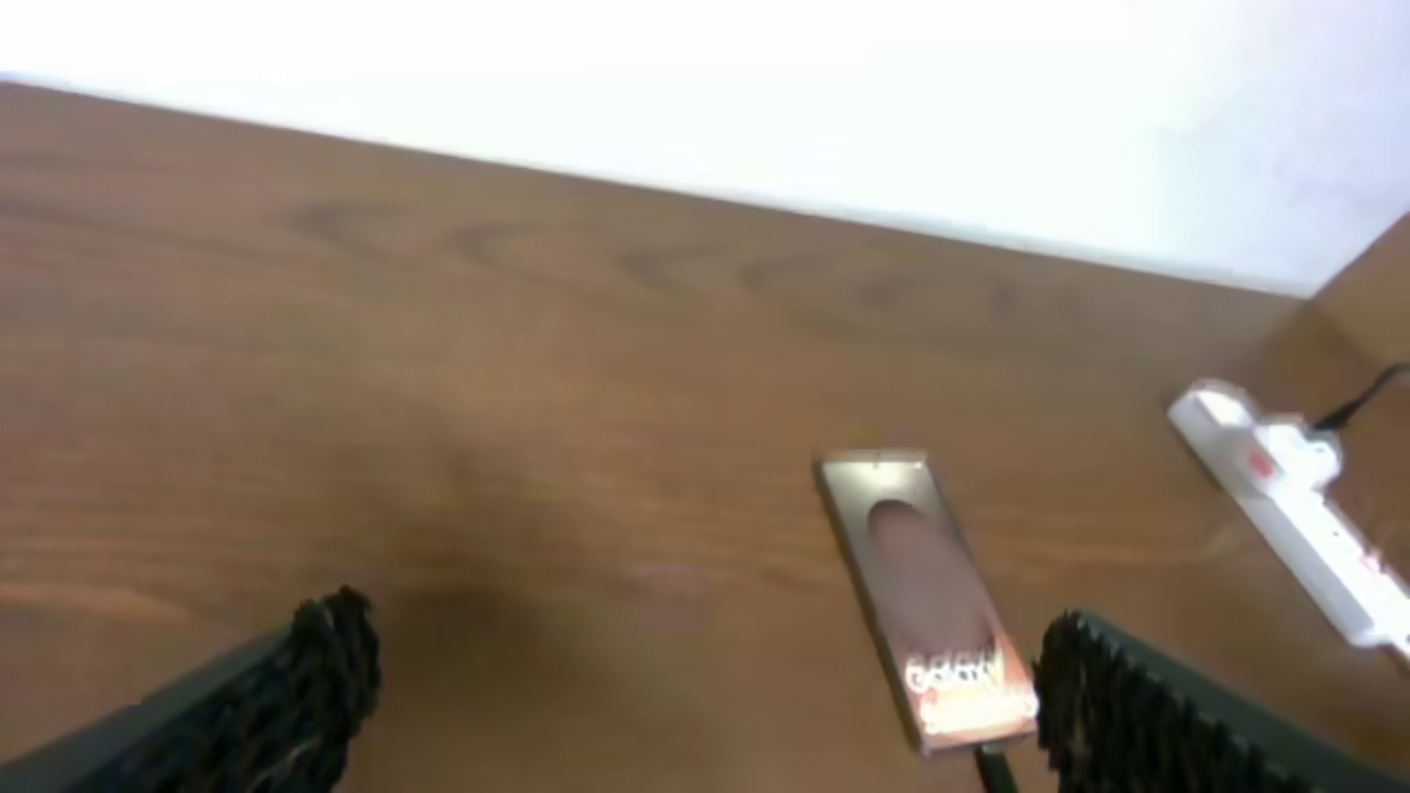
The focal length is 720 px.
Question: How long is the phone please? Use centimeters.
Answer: 16.7 centimetres

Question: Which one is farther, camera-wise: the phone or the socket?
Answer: the socket

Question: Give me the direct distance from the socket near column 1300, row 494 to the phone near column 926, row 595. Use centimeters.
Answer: 33.9 centimetres

